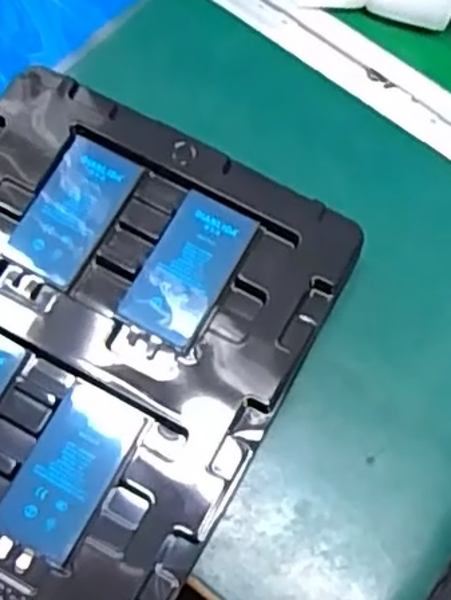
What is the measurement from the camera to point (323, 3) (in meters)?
0.532

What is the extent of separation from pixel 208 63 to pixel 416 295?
0.200 m

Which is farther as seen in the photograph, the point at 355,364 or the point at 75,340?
the point at 355,364

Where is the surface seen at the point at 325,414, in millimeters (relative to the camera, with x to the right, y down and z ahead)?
(57, 65, 444)

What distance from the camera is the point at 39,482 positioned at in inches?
15.10

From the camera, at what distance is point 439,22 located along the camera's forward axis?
1.709 feet

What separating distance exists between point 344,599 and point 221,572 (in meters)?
0.066

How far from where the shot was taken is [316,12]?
53.3cm

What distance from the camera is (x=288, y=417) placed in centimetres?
44.2

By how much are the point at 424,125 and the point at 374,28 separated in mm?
72

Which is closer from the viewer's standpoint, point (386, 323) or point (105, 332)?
point (105, 332)

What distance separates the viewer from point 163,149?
17.53 inches

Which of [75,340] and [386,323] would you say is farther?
[386,323]

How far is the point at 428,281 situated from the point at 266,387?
5.31 inches

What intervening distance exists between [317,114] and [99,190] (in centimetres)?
15.7

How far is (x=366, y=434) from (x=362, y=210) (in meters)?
0.137

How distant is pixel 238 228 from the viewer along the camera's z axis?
0.436 m

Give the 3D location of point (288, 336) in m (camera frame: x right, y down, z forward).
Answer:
(0.033, 0.020, 0.412)

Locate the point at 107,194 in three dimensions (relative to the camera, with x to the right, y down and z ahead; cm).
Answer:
(-6.6, -5.8, 44.0)

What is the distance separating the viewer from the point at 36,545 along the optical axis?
37.4cm

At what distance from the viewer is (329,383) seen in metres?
0.449
